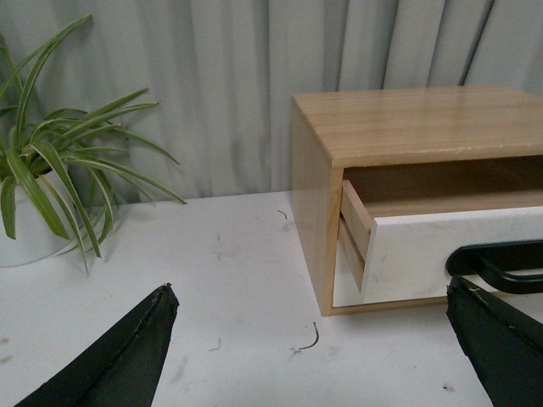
Operator: What is the depth value of the small curled scrap at x=316, y=339 (cm)? Digits only.
Robot: 38.3
Operator: How much greater is the camera distance to point x=227, y=54 than to point x=459, y=327 (cm)? Digits only.
Robot: 41.6
Operator: How far back from the lens is point x=192, y=197 (cm)? Digits only.
Robot: 64.4
Operator: If you measured straight from point x=310, y=363 to the small curled scrap at x=316, y=339 with a ruler, what would you get (cm)? Digits only.
Robot: 3.1
Operator: Point x=190, y=298 is how far from the camera (cm)? Digits only.
Robot: 43.9
